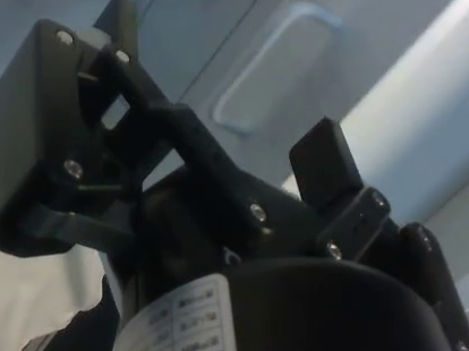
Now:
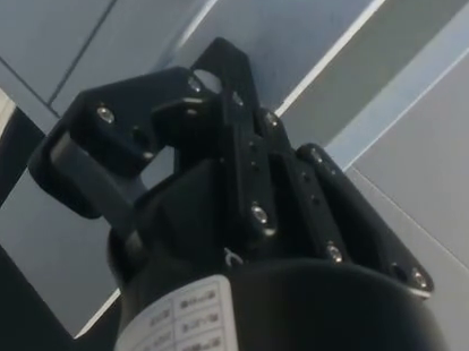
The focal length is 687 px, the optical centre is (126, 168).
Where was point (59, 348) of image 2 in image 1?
out of view
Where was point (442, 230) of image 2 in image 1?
out of view
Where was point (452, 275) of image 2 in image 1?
out of view
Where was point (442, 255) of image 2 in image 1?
out of view
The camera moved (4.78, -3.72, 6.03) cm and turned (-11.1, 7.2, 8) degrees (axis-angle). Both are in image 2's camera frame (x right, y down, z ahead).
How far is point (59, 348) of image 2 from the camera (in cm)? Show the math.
In image 1: out of view, so can't triangulate
Depth ≈ 116.1 cm
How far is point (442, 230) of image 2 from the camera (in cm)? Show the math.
In image 1: out of view, so can't triangulate
Depth ≈ 124.0 cm
